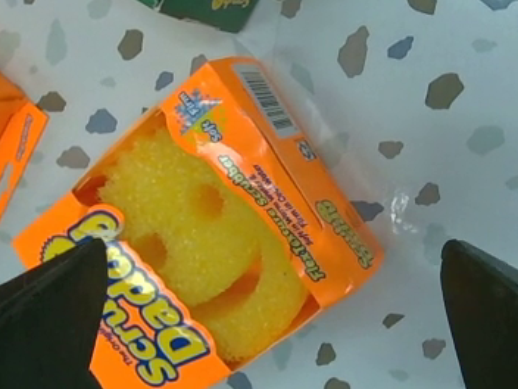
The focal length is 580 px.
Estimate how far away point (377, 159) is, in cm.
24.1
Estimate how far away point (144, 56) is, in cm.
27.1
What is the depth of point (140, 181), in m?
0.238
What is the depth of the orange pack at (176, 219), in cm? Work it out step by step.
Real span ≈ 10.2 cm
Edge pixels: (123, 139), (262, 350)
Span in the image = √((262 - 123)² + (350 - 139)²) = 253 px
Depth = focal length × real span / span in the image = 580 × 10.2 / 253 = 23.4 cm
